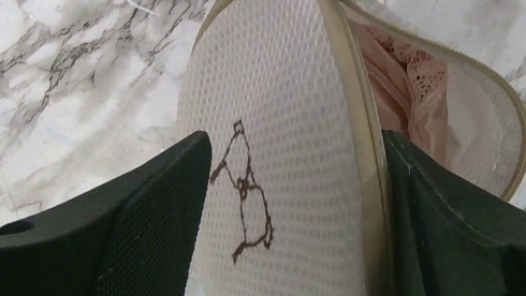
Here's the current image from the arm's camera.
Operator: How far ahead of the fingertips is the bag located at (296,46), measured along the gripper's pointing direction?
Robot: 0.024 m along the approach axis.
